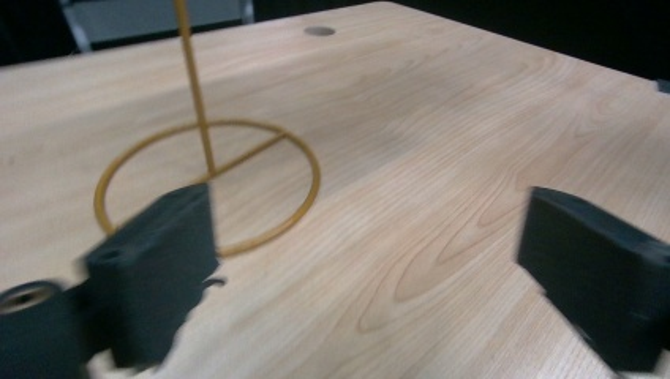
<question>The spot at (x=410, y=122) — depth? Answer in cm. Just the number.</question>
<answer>34.1</answer>
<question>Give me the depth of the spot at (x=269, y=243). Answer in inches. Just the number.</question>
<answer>8.5</answer>
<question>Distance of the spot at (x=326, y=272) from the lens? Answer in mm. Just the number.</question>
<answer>203</answer>
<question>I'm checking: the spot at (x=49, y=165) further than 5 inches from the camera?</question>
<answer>Yes.</answer>
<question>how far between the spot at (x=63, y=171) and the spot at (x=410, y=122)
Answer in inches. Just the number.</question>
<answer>11.7</answer>
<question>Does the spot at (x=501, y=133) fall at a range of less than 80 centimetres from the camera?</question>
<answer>Yes.</answer>
